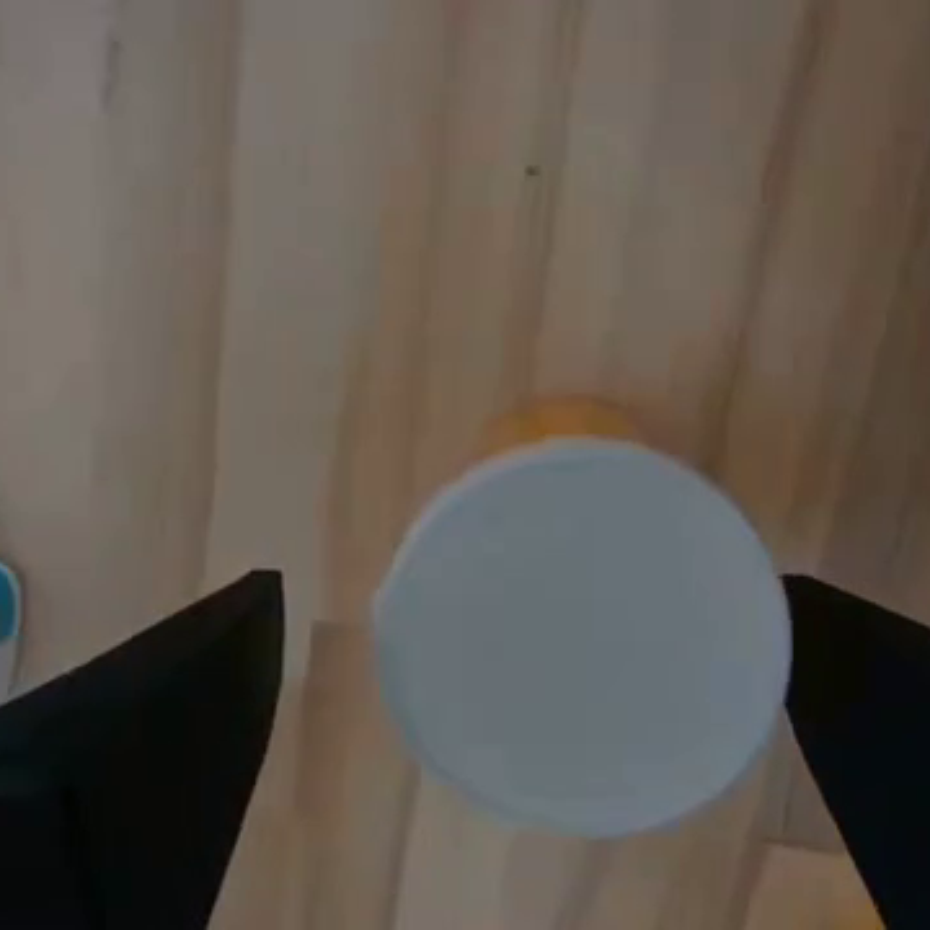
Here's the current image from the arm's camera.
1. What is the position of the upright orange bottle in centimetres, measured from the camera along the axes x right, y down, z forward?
(1.2, 1.6, 8.8)
